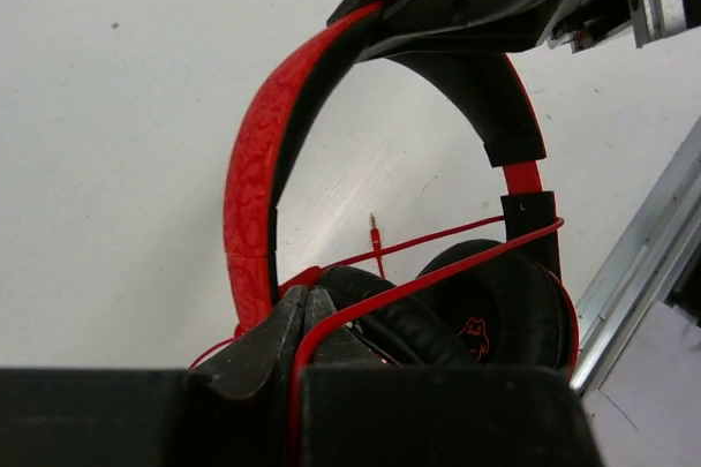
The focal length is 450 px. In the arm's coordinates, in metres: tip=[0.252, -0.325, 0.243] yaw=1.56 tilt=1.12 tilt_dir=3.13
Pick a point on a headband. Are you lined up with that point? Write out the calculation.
Headband: pixel (251, 186)
Going straight down, the gripper lands at: (321, 332)
Error right in the picture ≈ -0.018 m
Error up in the picture ≈ 0.037 m
Picture right, in the arm's axes = (cos(yaw), sin(yaw)) = (cos(1.56), sin(1.56)) = (0.011, 1.000)
Picture up, in the arm's axes = (-sin(yaw), cos(yaw)) = (-1.000, 0.011)
Move = error right · picture right + error up · picture up = -0.018 · (0.011, 1.000) + 0.037 · (-1.000, 0.011) = (-0.037, -0.018) m
New position = tip + move = (0.252, -0.325) + (-0.037, -0.018) = (0.215, -0.343) m
Distance to move = √((-0.037)² + (-0.018)²) = 0.041 m
Lined up (within 0.02 m)? 0.041 ≥ 0.02, so no
